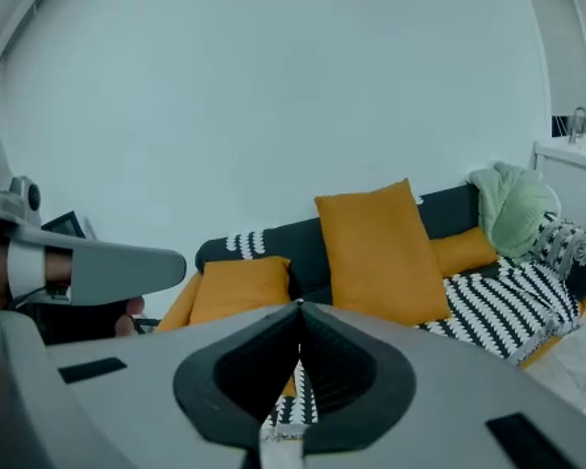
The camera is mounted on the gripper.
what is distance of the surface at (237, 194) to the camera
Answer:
Roughly 85.5 cm from the viewpoint.
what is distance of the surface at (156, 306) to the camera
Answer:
Roughly 127.9 cm from the viewpoint.
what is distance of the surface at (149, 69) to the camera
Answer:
Roughly 59.3 cm from the viewpoint.
